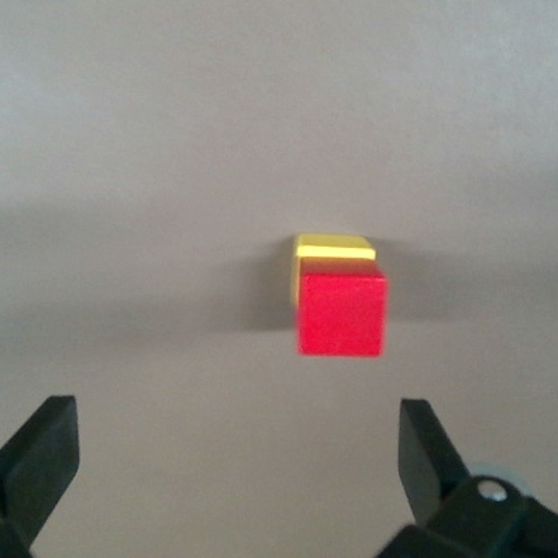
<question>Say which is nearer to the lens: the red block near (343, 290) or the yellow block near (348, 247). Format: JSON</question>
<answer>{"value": "red block"}</answer>
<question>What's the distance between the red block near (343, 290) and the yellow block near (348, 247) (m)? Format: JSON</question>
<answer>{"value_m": 0.058}</answer>
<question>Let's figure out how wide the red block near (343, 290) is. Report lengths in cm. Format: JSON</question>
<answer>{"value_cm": 5.0}</answer>
